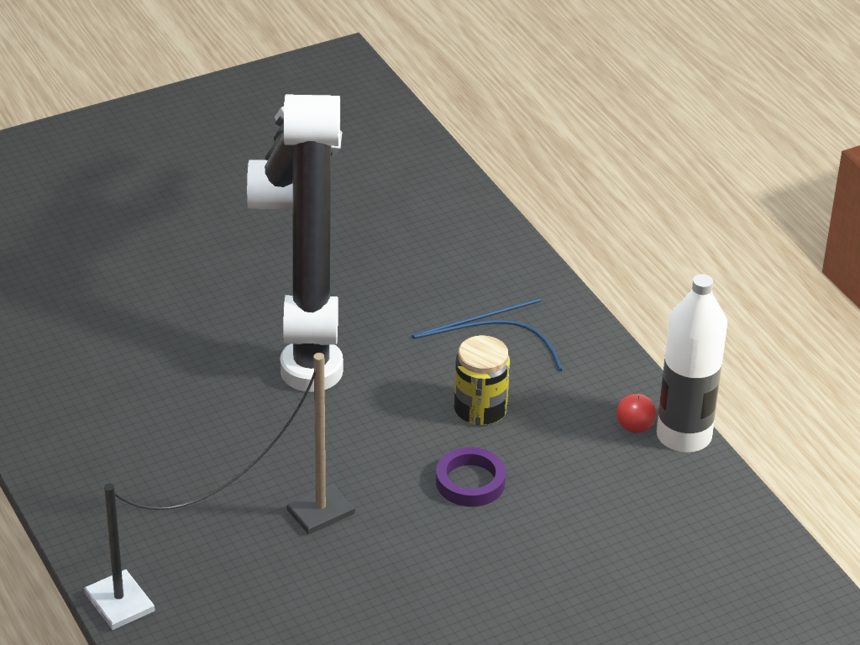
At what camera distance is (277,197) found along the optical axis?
3757 millimetres

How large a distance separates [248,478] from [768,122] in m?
2.399

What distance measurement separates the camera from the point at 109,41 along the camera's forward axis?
5.903m

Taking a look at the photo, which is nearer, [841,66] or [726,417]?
[726,417]

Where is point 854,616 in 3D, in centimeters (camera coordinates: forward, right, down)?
(349.5, 61.8, 42.7)

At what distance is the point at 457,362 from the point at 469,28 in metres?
2.375

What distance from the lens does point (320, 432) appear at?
11.535ft

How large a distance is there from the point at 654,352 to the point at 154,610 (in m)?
1.846

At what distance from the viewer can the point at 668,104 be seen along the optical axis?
5750mm

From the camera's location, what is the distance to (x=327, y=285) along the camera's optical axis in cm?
377.0

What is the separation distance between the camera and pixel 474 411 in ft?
12.350

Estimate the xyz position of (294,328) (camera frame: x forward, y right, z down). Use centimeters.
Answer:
(376.8, -21.3, 1.0)

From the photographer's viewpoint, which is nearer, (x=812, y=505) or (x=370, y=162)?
(x=370, y=162)

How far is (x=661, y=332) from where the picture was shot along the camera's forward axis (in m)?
5.105

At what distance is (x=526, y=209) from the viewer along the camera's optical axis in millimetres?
5423

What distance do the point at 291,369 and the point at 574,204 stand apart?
5.706 ft

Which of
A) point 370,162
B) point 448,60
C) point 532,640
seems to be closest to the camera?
point 532,640
